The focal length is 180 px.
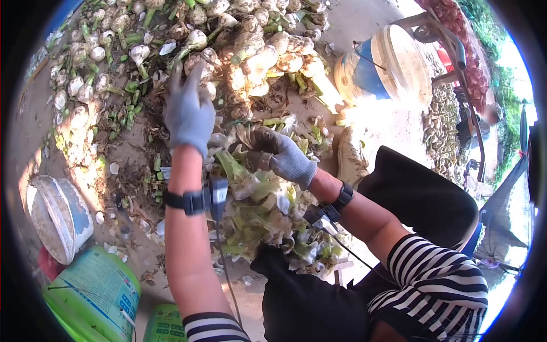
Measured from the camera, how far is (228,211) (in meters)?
0.379

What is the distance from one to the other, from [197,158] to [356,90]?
1.539ft

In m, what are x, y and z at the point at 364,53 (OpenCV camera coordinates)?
(0.242, -0.304, 0.360)

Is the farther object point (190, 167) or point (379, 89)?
point (379, 89)

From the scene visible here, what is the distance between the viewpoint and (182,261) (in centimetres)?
18.8

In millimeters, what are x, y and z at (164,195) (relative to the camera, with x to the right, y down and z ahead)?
(-167, 46, 222)

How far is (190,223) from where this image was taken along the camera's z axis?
213 millimetres

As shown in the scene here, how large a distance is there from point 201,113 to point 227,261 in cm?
43.2

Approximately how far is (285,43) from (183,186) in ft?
1.231

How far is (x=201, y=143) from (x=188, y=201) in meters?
0.083

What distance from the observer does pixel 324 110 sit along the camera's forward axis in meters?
0.510

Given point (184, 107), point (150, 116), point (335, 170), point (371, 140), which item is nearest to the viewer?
point (184, 107)

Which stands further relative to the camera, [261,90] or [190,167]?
[261,90]

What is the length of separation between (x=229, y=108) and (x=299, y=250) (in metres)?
0.403

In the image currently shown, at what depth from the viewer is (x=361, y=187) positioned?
47.2 centimetres

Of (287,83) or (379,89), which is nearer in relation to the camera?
(379,89)

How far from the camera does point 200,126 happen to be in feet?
0.737

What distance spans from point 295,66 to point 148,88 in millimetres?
374

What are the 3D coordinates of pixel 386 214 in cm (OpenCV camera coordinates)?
(20.3, 9.0, 26.4)

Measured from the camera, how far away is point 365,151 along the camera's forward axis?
560mm

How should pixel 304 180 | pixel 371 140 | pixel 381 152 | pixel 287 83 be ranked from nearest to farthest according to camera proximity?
1. pixel 304 180
2. pixel 381 152
3. pixel 287 83
4. pixel 371 140

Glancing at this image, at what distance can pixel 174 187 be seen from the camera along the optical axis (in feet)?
0.700

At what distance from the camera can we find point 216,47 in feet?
1.072
